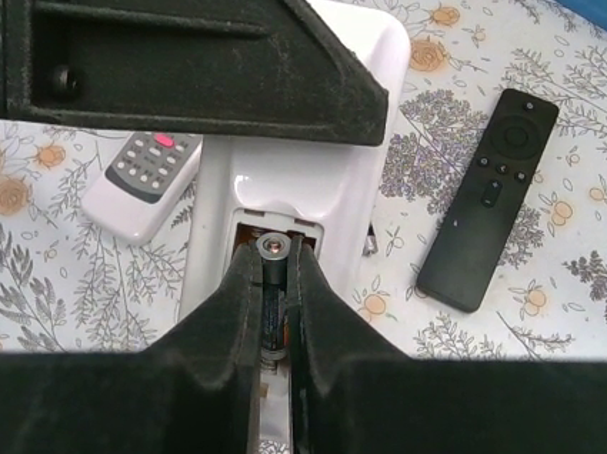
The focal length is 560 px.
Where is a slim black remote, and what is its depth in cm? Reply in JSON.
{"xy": [477, 223], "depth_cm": 33.6}
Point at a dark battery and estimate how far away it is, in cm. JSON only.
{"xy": [274, 243], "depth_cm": 14.2}
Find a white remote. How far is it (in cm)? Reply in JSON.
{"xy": [134, 194], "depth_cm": 36.1}
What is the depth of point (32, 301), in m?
0.356
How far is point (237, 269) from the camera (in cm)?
12.4
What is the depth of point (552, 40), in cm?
39.6
